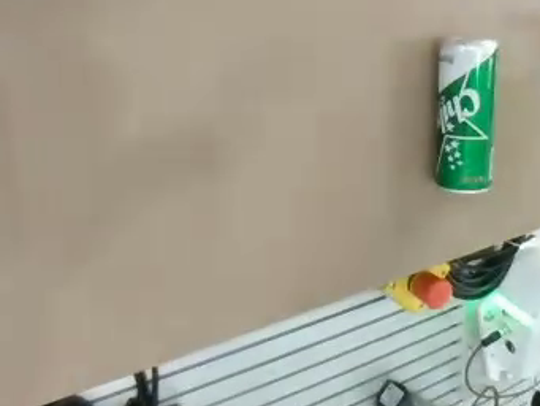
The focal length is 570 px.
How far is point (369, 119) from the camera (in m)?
0.469
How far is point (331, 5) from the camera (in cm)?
41.4
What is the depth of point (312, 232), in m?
0.481
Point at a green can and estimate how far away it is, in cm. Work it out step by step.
Location: (466, 73)
Edges: (437, 115), (493, 117)
Span in the image = √((493 − 437)² + (117 − 115)²) = 56 px
True span ≈ 4.9 cm
Depth = focal length × true span / span in the image = 570 × 4.9 / 56 = 49.9 cm
